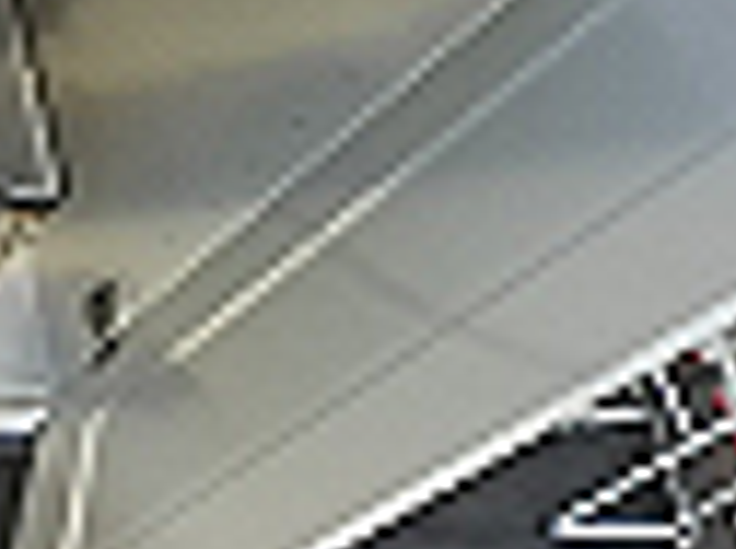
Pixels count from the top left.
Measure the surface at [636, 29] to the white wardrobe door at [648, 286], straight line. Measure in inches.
approx. 8.2 in
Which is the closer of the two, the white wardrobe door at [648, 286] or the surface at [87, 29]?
the white wardrobe door at [648, 286]
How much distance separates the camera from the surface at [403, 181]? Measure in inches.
approx. 33.1 in
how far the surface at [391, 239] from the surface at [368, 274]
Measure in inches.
approx. 1.3 in
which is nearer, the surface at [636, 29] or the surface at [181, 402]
the surface at [636, 29]
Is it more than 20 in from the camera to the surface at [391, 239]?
yes
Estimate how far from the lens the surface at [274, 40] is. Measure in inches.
approx. 40.0 in
